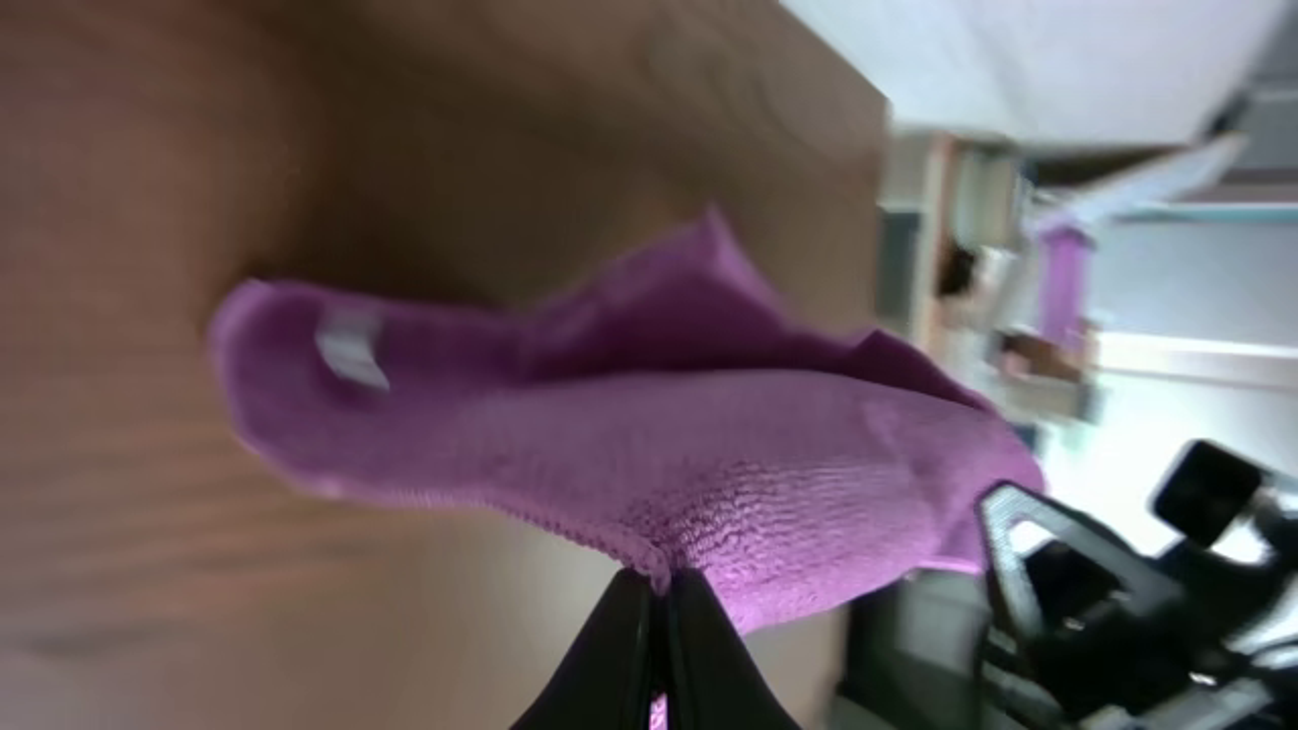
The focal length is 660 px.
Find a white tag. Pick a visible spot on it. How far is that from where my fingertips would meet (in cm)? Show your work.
Where the fingertips would meet: pixel (647, 599), depth ≈ 9.5 cm
White tag: pixel (349, 327), depth ≈ 26.3 cm
Forward = object depth − fingertip depth = 26.3 − 9.5 = 16.8 cm
Right of the fingertips ≈ -12.1 cm
Down from the fingertips ≈ -4.9 cm
Distance = √(forward² + right² + down²) = √(16.8² + (-12.1)² + (-4.9)²) = 21.3 cm
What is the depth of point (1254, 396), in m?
2.72
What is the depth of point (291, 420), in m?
0.25
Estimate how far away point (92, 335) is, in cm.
19.9
